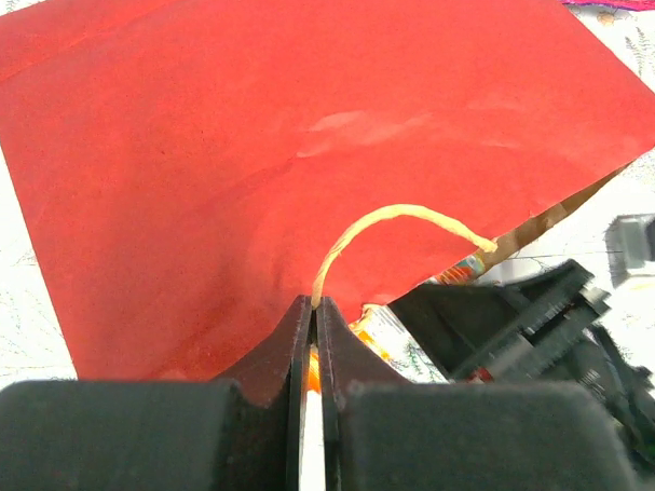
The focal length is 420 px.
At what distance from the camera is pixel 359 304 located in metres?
0.178

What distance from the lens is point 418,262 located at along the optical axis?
19.0 cm

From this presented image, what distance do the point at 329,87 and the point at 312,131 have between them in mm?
29

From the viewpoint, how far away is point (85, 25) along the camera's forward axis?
0.232 m

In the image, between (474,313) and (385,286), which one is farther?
(474,313)

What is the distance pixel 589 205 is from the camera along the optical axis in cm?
37.2

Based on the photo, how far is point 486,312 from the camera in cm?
24.8

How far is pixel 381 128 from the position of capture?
0.216m

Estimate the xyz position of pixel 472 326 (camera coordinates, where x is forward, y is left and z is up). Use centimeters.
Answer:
(24.9, -8.6, -4.8)

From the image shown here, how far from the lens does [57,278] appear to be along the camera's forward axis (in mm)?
180

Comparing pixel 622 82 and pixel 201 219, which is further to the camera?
pixel 622 82

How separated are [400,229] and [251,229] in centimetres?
6.9

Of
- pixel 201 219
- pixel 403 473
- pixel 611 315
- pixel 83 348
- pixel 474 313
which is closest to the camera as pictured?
pixel 403 473

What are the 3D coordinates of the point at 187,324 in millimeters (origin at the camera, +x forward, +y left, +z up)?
(176, 59, -33)

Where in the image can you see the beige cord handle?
(392, 214)

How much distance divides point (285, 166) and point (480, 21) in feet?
0.486

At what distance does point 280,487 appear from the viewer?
2.48 inches

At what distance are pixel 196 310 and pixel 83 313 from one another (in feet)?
0.157
